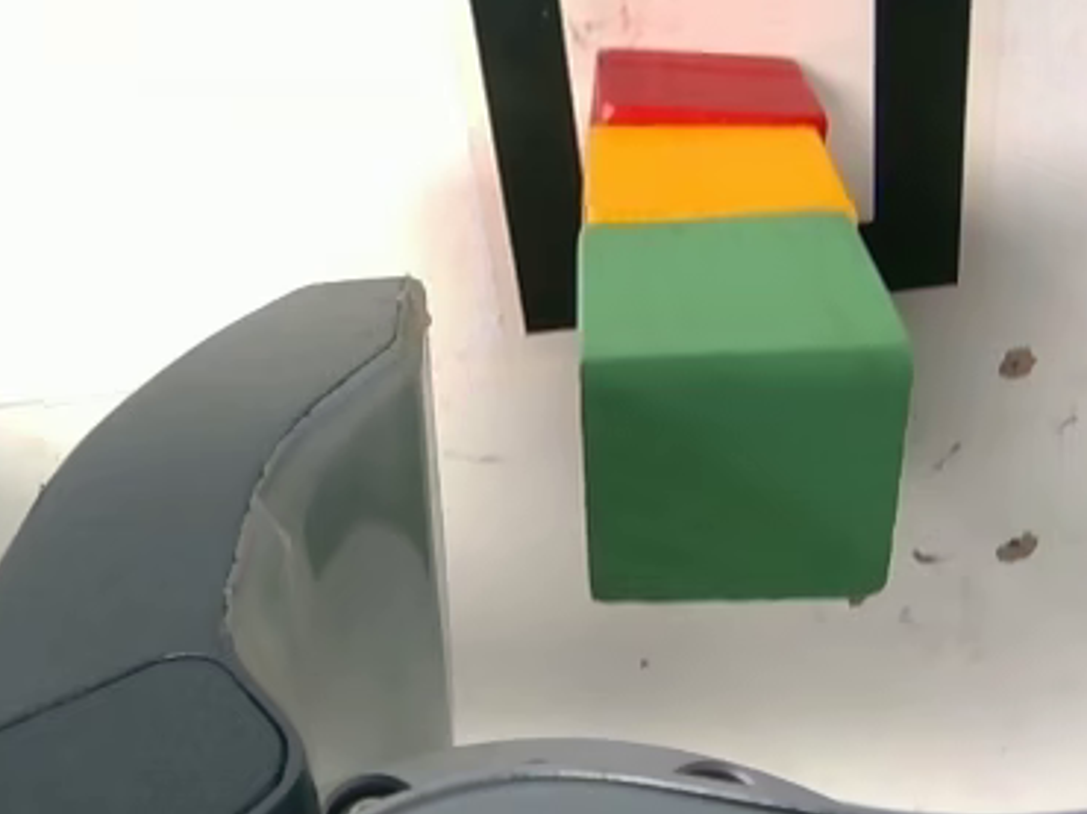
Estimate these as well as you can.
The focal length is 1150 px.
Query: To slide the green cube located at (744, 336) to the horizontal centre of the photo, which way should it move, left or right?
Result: left
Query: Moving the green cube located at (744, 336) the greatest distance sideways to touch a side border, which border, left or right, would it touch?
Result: left
